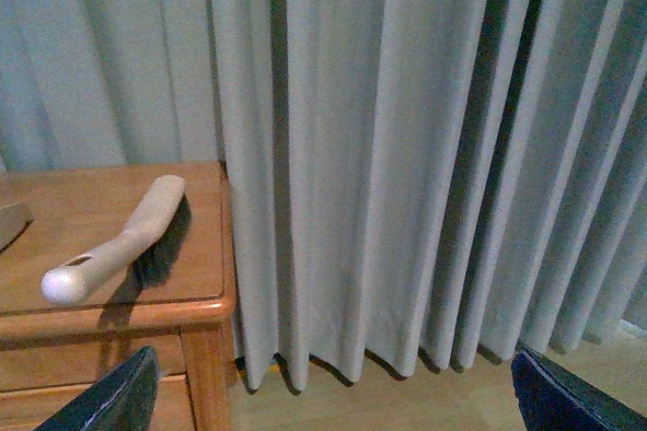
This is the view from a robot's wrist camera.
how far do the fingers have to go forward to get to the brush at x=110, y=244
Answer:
20.1 cm.
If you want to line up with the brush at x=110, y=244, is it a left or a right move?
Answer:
The brush at x=110, y=244? left.
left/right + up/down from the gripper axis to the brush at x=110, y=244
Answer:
It's 14.2 cm to the left and 7.3 cm down in the gripper's frame.
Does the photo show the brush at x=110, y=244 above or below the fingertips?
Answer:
In the photo, the brush at x=110, y=244 is above the fingertips.
